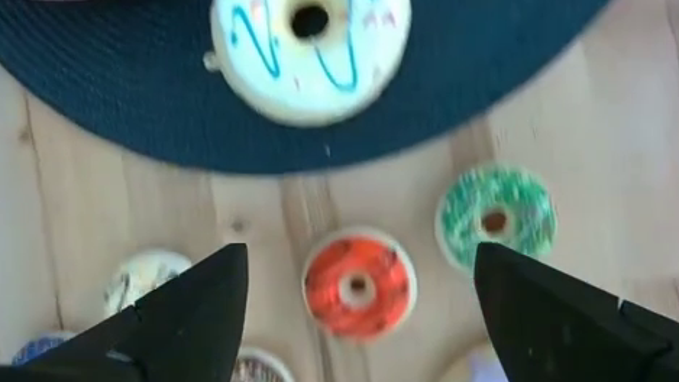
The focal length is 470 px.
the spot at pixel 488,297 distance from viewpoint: 11.2 centimetres
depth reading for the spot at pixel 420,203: 21.5 centimetres
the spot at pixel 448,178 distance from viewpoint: 21.3 centimetres
